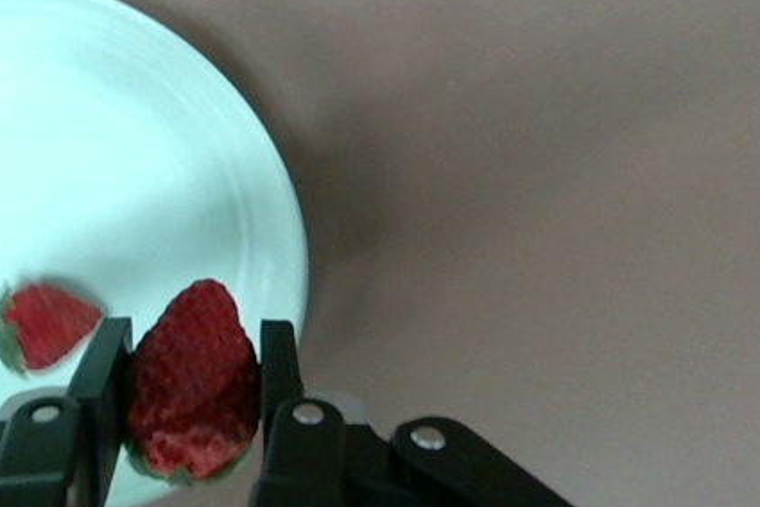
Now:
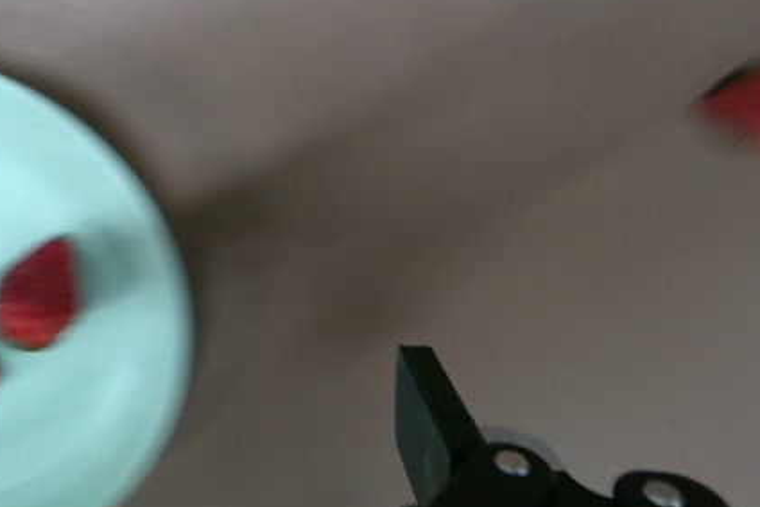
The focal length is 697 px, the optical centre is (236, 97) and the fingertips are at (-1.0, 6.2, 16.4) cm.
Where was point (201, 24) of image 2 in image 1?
out of view
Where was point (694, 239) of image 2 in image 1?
out of view
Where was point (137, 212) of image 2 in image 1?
[265, 170]
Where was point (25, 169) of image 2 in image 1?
[149, 110]
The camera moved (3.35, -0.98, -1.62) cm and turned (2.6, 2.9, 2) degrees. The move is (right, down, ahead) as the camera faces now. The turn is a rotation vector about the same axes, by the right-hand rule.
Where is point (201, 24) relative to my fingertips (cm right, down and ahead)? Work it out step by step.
Same point in image 1: out of view, so can't triangulate
Depth ≈ 24.3 cm
Right of the camera = (x - centre x) × depth / focal length = (201 - 236) × 24.3 / 697 = -1.2 cm
Down from the camera = (y - centre y) × depth / focal length = (24 - 97) × 24.3 / 697 = -2.5 cm
From the fingertips = (right, down, depth) - fingertips = (-1.2, -2.5, 24.3) - (-1.0, 6.2, 16.4) = (-0.2, -8.7, 7.9) cm
If I closed now, would that point be between the fingertips? no
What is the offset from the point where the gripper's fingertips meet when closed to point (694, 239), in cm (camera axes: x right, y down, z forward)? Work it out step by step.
Same point in image 1: out of view, so can't triangulate
Depth ≈ 25.9 cm
Right of the camera ≈ 17.2 cm
Down from the camera ≈ 5.3 cm
From the fingertips = (right, down, depth) - fingertips = (17.2, 5.3, 25.9) - (-1.0, 6.2, 16.4) = (18.2, -0.9, 9.5) cm
If I closed now, would that point be between the fingertips? no
